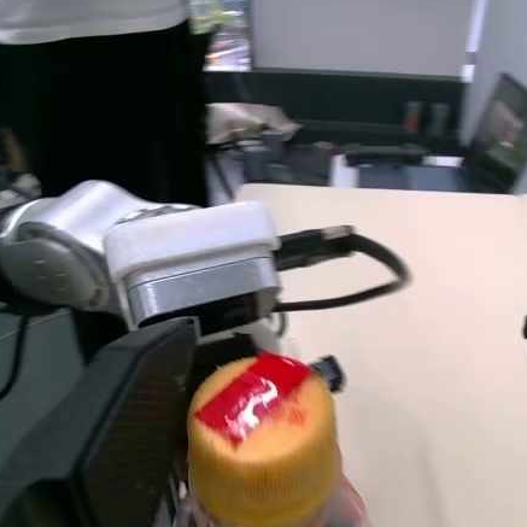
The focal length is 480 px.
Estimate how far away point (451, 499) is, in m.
0.275
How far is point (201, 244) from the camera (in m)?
0.127
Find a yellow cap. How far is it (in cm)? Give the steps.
Location: (270, 481)
Endpoints: (189, 444), (337, 444)
Apparent size = 337 - 189 = 148 px
True size ~ 2.7 cm
Distance = focal length * true size / apparent size = 480 * 2.7 / 148 = 8.8 cm
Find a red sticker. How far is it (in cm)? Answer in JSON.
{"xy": [244, 403], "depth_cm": 8.9}
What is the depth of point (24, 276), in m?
0.248
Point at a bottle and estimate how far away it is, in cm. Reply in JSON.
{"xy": [270, 508], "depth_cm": 8.3}
